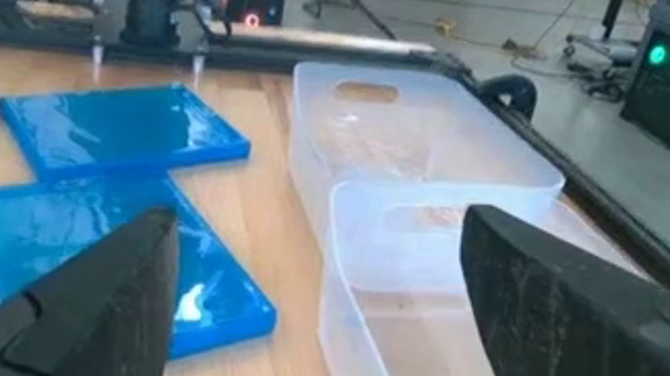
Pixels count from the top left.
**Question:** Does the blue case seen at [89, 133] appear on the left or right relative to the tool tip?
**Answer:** Left.

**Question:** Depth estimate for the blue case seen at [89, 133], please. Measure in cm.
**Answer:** 52.5 centimeters.

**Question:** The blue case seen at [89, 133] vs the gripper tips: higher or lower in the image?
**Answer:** Higher.

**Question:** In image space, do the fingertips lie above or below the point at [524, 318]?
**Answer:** Above.

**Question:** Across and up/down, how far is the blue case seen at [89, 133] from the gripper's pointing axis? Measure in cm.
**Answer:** 14.9 centimeters to the left and 13.1 centimeters down.

